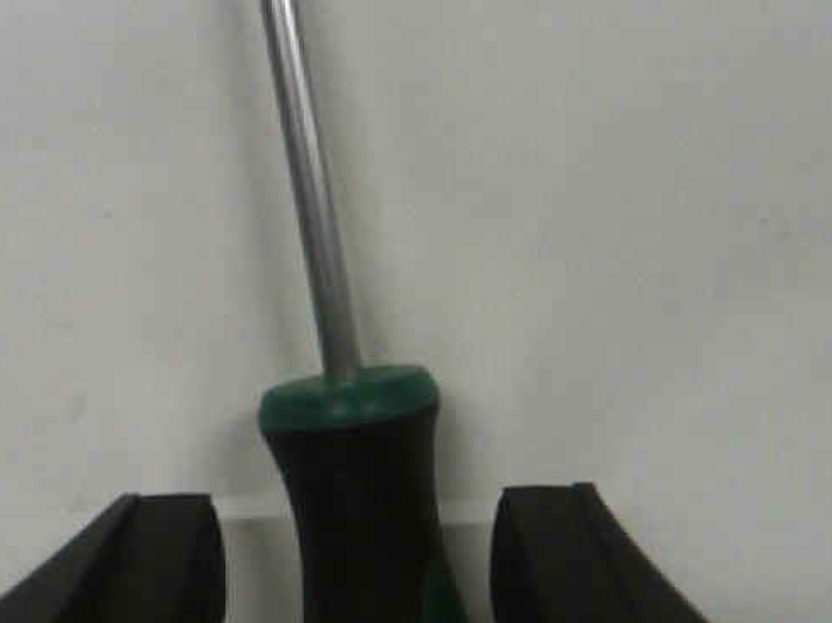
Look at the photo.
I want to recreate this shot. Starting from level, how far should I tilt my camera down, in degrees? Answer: 86 degrees
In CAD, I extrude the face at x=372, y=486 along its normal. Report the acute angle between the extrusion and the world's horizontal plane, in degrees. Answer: 79 degrees
